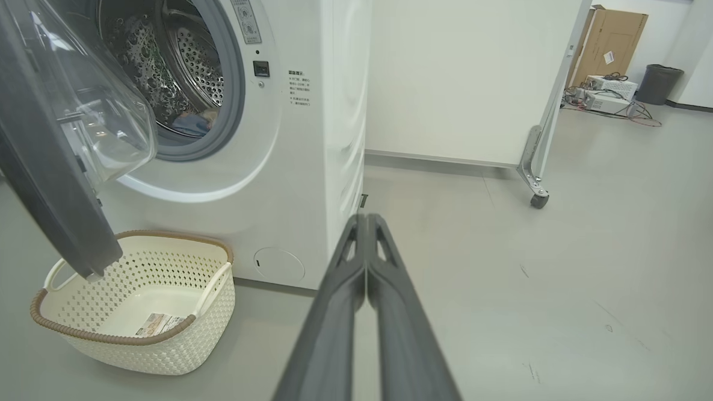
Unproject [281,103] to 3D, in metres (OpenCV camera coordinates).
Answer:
(-0.102, -0.132, 0.399)

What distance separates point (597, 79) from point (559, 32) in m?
1.996

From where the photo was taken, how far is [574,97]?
7.125ft

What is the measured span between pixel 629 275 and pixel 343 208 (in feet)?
2.407

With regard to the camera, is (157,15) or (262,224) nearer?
(262,224)

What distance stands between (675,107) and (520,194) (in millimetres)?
2324

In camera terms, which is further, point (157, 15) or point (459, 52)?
point (459, 52)

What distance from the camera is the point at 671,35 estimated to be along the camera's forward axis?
2220 mm

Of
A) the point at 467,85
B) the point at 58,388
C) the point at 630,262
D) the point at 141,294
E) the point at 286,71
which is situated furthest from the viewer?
the point at 467,85

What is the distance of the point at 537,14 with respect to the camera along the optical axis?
794 millimetres

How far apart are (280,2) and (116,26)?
1.444 ft

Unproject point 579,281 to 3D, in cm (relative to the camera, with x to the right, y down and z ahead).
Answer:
(53.5, 19.5, 70.6)

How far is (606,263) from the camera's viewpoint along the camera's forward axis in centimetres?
75.9

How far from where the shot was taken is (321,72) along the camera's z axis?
1.214 feet

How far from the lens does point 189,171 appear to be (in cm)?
51.3

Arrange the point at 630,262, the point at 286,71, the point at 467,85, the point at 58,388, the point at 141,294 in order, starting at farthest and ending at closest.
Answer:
the point at 467,85 > the point at 630,262 > the point at 141,294 > the point at 58,388 > the point at 286,71

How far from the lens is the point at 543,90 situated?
90.8cm

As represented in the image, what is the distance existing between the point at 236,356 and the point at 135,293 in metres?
0.270

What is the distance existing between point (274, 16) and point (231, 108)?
0.146 meters

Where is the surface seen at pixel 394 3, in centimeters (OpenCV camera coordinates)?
(10.9, -56.4, 83.2)

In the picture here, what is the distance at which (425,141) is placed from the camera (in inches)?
41.98

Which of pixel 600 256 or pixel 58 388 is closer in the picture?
pixel 58 388

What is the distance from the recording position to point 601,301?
654 millimetres
